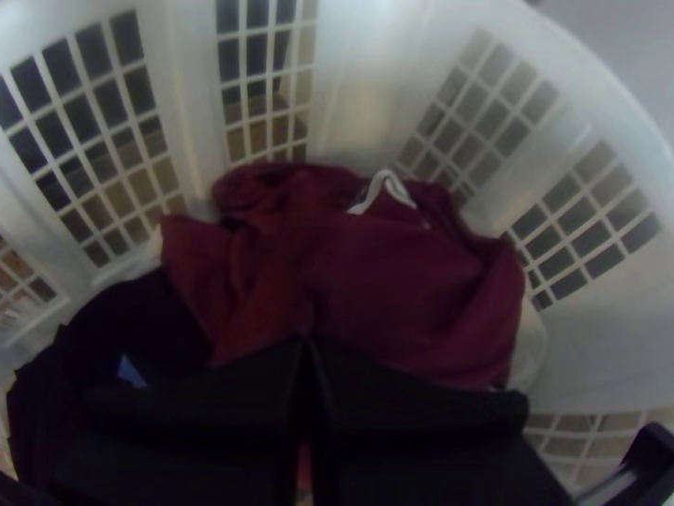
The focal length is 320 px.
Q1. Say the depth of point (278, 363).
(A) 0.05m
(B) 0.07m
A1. (B)

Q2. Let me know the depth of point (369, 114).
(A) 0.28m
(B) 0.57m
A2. (A)

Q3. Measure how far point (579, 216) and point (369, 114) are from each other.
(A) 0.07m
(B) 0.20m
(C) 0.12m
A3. (B)

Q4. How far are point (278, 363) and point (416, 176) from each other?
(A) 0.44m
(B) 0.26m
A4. (B)

